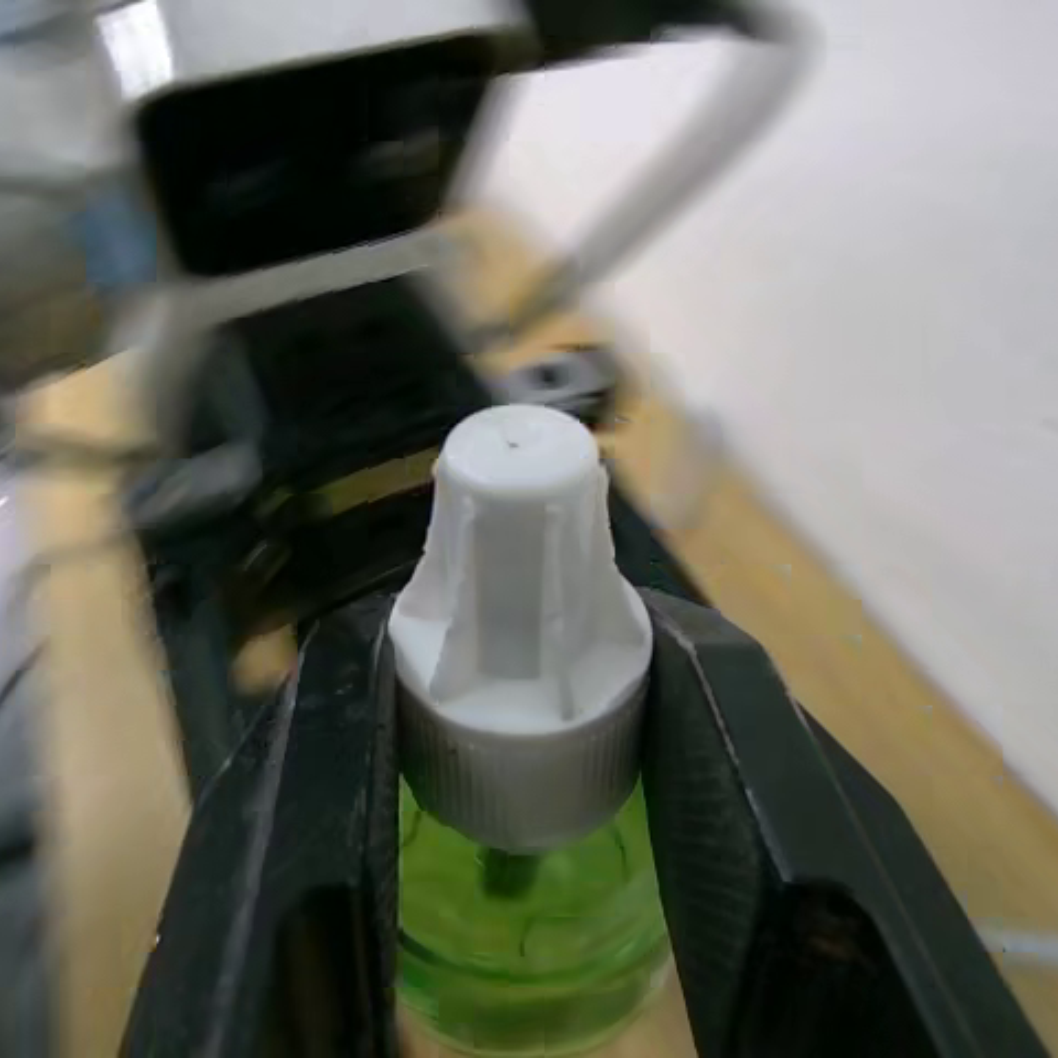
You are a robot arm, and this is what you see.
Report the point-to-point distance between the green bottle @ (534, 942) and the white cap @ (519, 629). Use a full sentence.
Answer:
As the crow flies, the green bottle @ (534, 942) to the white cap @ (519, 629) is 4.3 centimeters.
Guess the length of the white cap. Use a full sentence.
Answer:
Judging from the image, the white cap is about 4.3 centimeters long.
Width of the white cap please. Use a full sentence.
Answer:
From the image, the width of the white cap is estimated at 2.5 centimeters.
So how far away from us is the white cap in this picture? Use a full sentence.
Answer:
Looking through the camera, the white cap is about 7.8 centimeters away.
